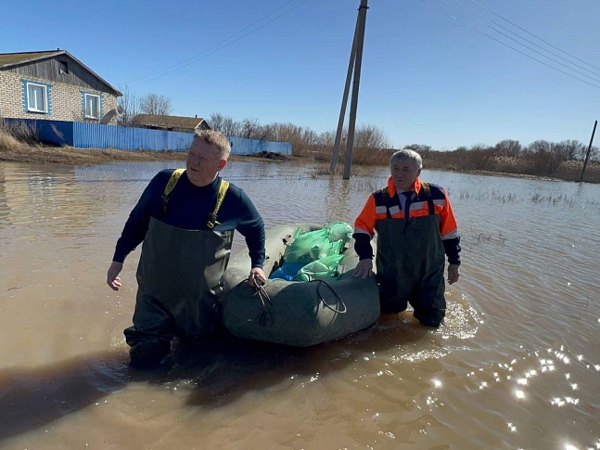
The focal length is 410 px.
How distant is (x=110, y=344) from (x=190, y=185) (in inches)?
61.9

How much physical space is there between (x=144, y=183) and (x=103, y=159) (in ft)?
29.6

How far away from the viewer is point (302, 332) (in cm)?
296

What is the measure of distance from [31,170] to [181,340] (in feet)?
46.5

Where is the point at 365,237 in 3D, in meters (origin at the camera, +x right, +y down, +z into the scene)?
(0.56, 0.11, 3.56)

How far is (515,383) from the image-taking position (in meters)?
3.10

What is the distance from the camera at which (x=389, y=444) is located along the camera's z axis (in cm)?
239

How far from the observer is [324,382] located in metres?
2.96

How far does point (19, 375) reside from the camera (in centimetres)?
269

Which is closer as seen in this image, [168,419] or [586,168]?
[168,419]

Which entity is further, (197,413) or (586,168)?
(586,168)

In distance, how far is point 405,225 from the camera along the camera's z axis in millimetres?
3485

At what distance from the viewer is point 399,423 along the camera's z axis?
258 cm

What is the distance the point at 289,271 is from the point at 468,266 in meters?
3.23

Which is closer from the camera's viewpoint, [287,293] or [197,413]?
[197,413]

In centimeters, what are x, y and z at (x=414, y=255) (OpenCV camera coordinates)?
(97, 26, 354)

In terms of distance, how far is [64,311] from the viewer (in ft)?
12.1

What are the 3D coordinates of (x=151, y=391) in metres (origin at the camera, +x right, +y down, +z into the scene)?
(-0.97, 1.08, 2.65)

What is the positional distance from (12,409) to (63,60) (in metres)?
27.5

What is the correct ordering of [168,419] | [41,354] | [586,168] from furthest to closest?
1. [586,168]
2. [41,354]
3. [168,419]

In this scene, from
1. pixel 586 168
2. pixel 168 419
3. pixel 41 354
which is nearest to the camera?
pixel 168 419

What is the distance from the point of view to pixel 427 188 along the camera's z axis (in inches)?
138

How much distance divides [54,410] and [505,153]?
5552 centimetres
